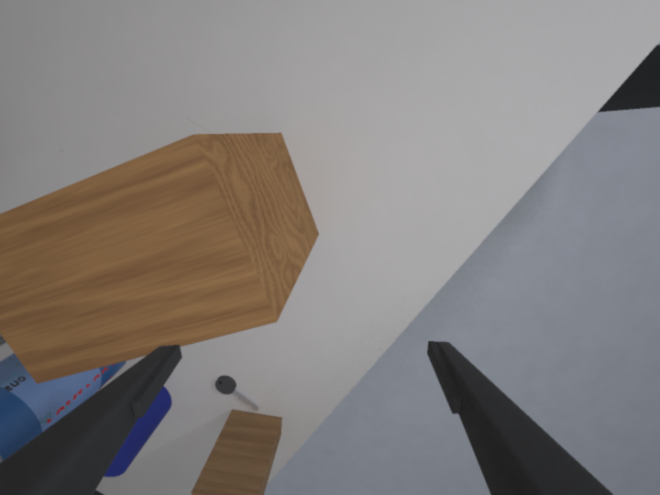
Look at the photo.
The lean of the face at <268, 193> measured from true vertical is 0°.
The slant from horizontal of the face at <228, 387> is 1°.
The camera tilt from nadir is 20°.
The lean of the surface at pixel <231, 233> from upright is 89°.
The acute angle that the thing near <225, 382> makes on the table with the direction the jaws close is 51°.
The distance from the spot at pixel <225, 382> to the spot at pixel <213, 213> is 24 centimeters.
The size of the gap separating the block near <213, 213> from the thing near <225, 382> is 10 centimeters.
